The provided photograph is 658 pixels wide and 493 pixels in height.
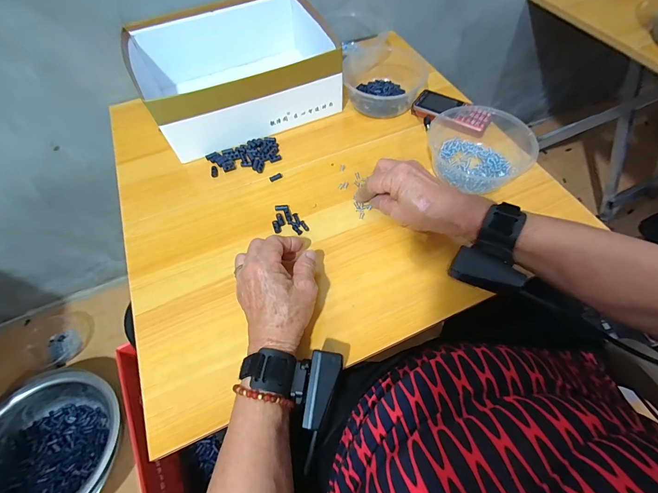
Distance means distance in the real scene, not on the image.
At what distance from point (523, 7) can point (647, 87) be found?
0.379 meters

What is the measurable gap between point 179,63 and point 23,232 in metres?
0.553

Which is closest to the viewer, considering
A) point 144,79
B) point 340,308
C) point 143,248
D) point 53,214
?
point 340,308

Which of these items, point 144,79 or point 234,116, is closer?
point 234,116

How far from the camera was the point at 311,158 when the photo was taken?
1.655ft

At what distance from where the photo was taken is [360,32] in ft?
2.206

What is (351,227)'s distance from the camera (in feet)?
1.423

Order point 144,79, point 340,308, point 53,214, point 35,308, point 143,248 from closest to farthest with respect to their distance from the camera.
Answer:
point 340,308
point 143,248
point 144,79
point 53,214
point 35,308

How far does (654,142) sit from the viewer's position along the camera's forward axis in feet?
4.192

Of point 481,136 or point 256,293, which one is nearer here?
point 256,293

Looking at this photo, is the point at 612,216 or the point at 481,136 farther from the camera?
the point at 612,216

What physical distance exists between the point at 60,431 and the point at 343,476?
31.81 inches

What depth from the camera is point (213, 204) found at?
1.543 feet

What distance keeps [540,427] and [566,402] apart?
0.126 feet

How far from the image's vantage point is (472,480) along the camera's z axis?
0.682 feet

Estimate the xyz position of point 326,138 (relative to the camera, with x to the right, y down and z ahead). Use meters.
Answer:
(-0.004, -0.181, 0.531)

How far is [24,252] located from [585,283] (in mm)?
1109

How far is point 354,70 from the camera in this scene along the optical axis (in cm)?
63.6

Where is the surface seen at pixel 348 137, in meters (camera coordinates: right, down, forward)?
(0.034, -0.185, 0.532)

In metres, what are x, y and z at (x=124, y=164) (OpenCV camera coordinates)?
(-0.334, -0.135, 0.529)

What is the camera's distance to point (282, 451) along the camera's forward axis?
28.1 centimetres

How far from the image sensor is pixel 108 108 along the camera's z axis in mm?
599

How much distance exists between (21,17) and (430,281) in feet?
2.296
